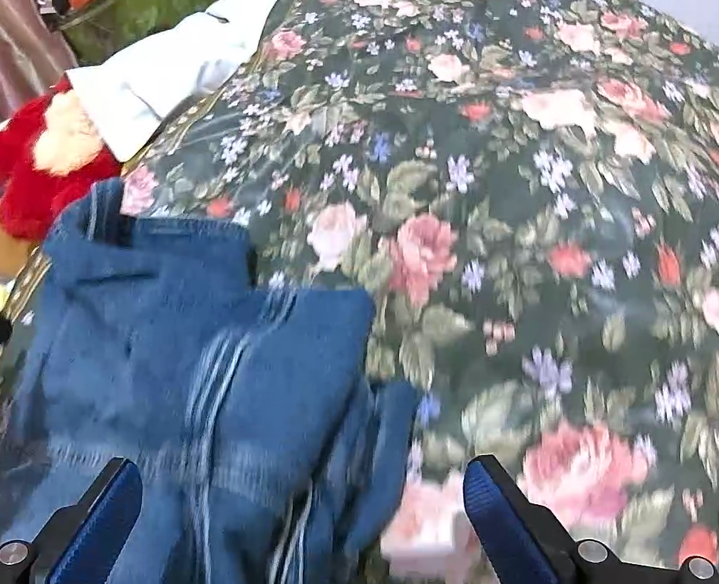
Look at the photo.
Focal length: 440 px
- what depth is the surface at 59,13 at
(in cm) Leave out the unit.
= 103.5
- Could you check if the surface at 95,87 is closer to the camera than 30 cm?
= No.
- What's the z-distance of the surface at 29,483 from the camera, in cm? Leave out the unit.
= 16.6
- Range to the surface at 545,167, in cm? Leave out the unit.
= 24.1
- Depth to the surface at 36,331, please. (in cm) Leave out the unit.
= 22.5
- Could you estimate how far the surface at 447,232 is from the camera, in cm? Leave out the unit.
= 26.3
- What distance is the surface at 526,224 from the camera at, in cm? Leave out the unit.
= 23.7
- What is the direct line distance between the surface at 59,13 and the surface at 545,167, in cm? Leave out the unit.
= 165.3
